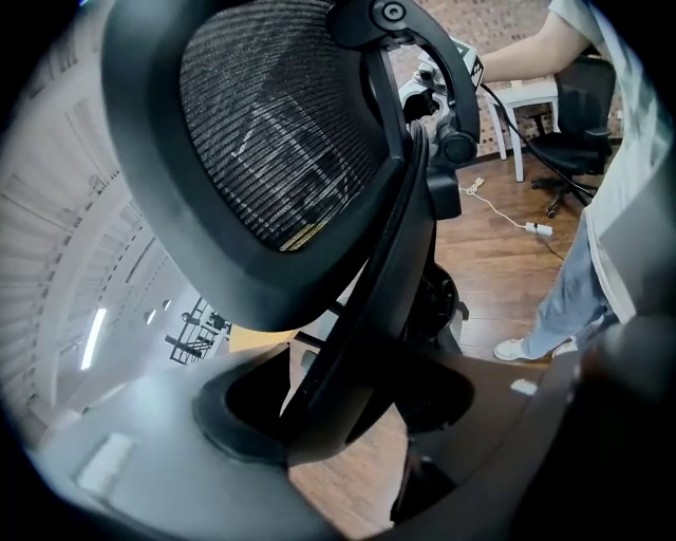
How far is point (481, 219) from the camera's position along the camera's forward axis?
1.096 metres

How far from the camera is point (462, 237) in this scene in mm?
1157

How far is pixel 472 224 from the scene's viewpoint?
3.735ft

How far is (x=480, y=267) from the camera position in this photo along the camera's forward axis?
3.111ft

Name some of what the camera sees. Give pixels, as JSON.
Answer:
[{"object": "backrest", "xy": [276, 138]}]

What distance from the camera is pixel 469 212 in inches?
47.49
